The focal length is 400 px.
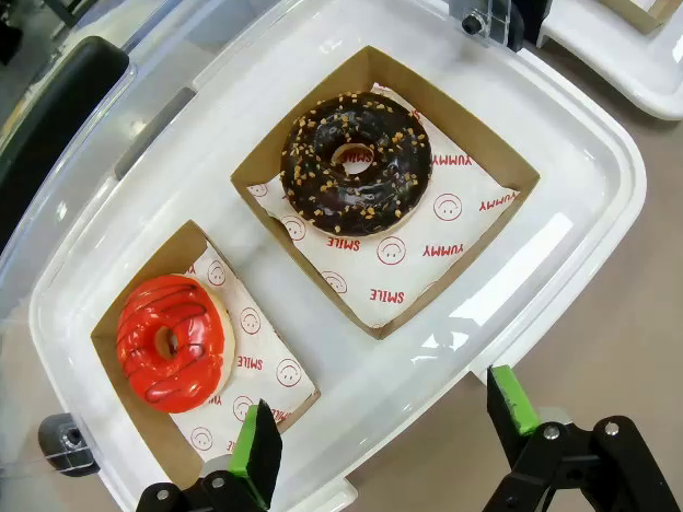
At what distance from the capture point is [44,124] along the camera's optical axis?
0.070 meters

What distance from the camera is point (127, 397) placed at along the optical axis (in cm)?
24.4

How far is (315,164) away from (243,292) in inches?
3.90

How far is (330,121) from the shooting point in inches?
8.91

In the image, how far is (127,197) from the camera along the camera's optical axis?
0.983 feet

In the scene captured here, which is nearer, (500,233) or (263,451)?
(263,451)

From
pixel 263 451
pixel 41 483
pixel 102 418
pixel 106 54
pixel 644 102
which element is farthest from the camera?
pixel 41 483

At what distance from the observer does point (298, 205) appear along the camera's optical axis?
225 mm

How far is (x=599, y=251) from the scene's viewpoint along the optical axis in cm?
20.0

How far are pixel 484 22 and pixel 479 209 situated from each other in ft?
0.384

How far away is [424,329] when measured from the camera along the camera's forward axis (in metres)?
0.232

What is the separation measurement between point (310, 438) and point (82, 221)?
0.849 ft

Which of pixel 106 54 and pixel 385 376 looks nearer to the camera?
pixel 106 54

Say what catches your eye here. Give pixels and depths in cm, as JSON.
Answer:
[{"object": "red-glazed donut", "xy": [170, 342], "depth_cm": 24.3}]

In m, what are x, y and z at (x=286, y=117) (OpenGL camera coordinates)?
(-0.035, 0.088, -0.240)

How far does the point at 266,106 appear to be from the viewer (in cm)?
28.4

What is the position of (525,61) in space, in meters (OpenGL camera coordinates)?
(0.121, 0.128, -0.220)

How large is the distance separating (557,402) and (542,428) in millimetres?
161
